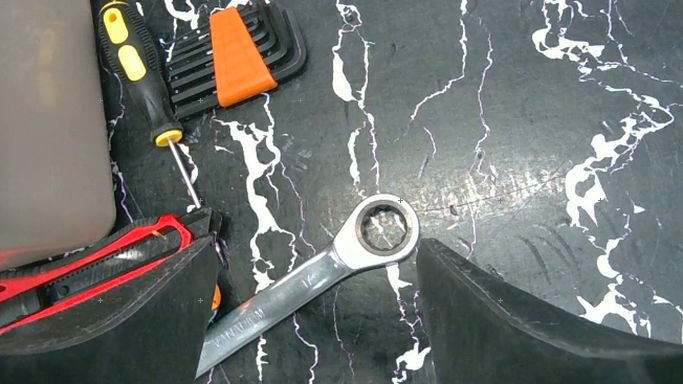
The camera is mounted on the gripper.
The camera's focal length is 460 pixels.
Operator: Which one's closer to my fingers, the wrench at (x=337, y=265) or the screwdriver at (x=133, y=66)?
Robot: The wrench.
